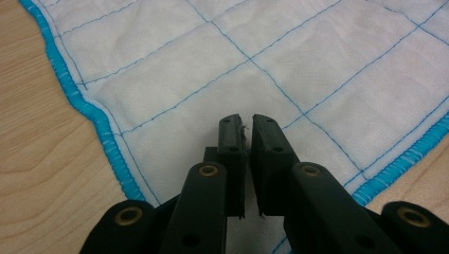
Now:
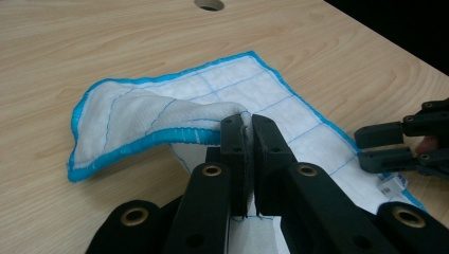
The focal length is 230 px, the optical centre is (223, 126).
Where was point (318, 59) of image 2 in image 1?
out of view
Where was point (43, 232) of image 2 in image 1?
[107, 56]
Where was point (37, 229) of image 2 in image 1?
[101, 54]
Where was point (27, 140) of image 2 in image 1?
out of view
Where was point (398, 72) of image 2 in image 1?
out of view
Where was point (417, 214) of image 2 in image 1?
on the gripper
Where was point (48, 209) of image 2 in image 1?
[107, 40]
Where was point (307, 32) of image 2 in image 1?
out of view
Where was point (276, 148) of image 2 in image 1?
on the gripper
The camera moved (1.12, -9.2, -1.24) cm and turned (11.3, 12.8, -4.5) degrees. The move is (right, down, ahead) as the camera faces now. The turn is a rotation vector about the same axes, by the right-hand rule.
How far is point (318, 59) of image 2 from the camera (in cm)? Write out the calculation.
In image 1: out of view, so can't triangulate
Depth ≈ 32.7 cm
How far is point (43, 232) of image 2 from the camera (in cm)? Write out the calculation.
In image 1: (107, 56)
Lens distortion: small
Without the rotation = (107, 56) rotated by (-11.3, -12.8, 4.5) degrees = (46, 85)
Parallax in y = 85 - 232 = -147 px
Pixels from centre = 85 - 126 = -41 px
Depth = (focal length · move down - pixels from centre · move ahead) / parallax = (230 · (-9.2) - (-41) · (-1.24)) / (-147) = (-2116 - 50.84) / (-147) = -2166.84 / (-147) = 14.7 cm
